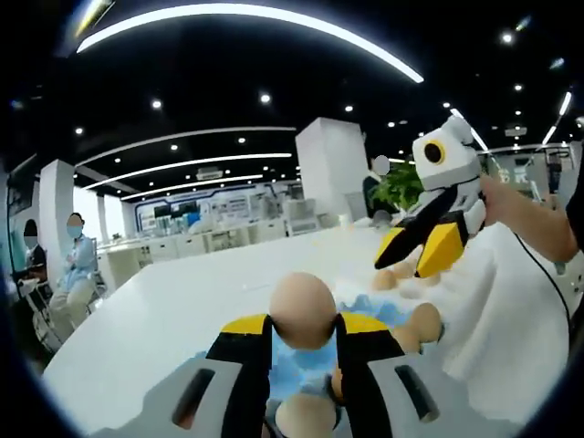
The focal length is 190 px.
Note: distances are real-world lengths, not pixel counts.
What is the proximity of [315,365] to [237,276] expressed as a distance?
42.8cm

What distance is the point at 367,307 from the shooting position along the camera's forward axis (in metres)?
0.234

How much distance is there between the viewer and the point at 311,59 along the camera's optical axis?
6.467 feet

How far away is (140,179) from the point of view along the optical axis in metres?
4.524

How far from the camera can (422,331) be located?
136 mm

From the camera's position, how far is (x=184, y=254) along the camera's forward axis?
2236mm

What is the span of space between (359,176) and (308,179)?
3.531 ft

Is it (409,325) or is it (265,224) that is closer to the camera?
(409,325)

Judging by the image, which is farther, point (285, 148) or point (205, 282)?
point (285, 148)

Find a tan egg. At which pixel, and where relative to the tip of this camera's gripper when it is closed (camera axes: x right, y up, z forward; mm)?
(303, 302), offset (5, 8, -26)

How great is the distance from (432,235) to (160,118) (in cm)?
387.7

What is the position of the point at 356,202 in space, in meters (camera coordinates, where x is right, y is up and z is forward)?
(0.562, 0.213, 1.849)

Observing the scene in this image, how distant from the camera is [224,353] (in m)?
0.062

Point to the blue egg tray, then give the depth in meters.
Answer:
(369, 309), 0.230 meters

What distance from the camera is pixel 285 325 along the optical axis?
9.7 centimetres

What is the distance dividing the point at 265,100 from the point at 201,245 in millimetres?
2382

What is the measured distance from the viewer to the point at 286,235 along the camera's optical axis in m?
2.925

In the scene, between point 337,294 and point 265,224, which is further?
point 265,224

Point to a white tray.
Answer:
(497, 302)

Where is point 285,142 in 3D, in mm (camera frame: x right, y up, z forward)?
(-384, 2195, 4934)
